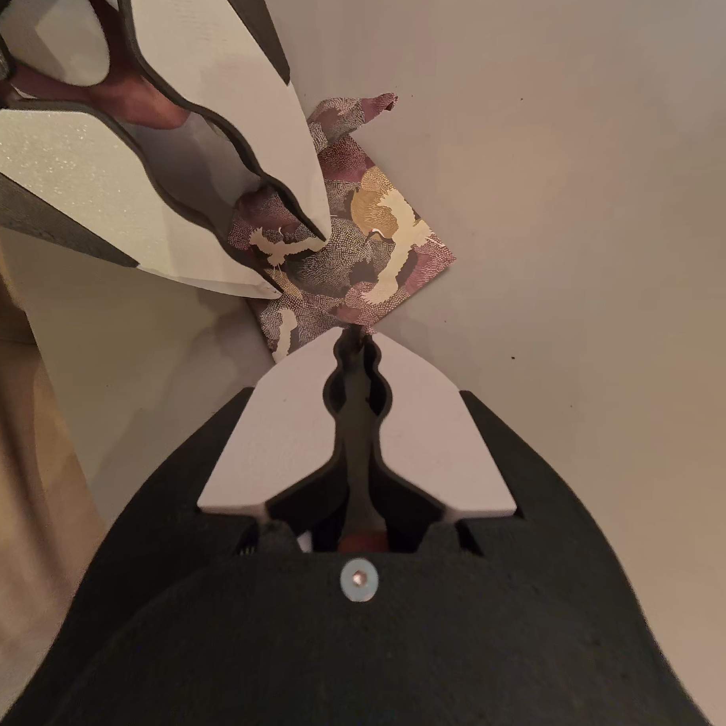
Find the distance between the point at column 314, row 118 and the camera. 16 cm
Give an estimate of the distance between the point at column 314, row 118 and the paper near column 373, row 260. 8 cm
The paper near column 373, row 260 — depth? 15 cm
